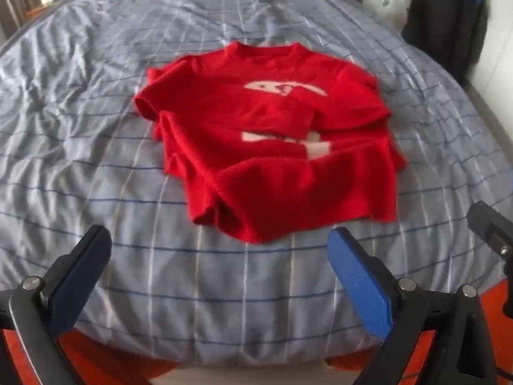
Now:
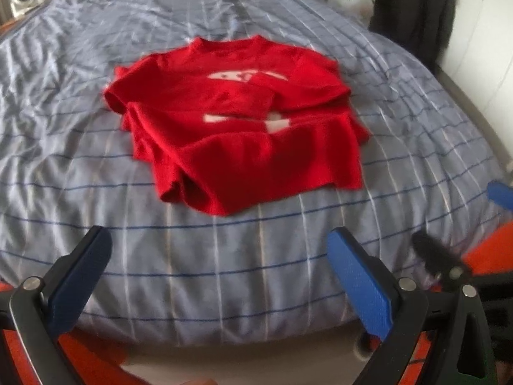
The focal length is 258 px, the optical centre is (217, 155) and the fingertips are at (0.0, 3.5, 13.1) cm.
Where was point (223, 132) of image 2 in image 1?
[262, 156]
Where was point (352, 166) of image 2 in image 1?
[388, 198]
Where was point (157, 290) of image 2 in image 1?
[181, 312]
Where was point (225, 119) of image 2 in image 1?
[263, 139]
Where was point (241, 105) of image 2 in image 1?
[280, 122]
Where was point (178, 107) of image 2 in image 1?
[214, 120]
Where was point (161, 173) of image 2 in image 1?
[194, 193]
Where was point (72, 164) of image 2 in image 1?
[98, 172]
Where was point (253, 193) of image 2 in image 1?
[288, 222]
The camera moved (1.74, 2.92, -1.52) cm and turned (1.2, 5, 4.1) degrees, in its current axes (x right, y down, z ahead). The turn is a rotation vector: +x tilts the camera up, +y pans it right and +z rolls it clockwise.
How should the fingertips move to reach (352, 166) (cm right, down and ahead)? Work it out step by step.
Match in image 1: (388, 198)
Lens distortion: too large to triangulate
Depth: about 28.8 cm
Right of the camera: about 16.6 cm
Down from the camera: about 1.4 cm
From the fingertips = (right, down, depth) - fingertips = (16.6, 1.4, 28.8) - (0.0, 3.5, 13.1) = (16.6, -2.1, 15.7) cm
Between the fingers? no
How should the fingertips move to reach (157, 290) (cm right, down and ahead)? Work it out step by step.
Match in image 1: (181, 312)
Lens distortion: too large to triangulate
Depth: about 23.4 cm
Right of the camera: about -6.2 cm
Down from the camera: about 13.8 cm
From the fingertips = (right, down, depth) - fingertips = (-6.2, 13.8, 23.4) - (0.0, 3.5, 13.1) = (-6.2, 10.3, 10.3) cm
Between the fingers? no
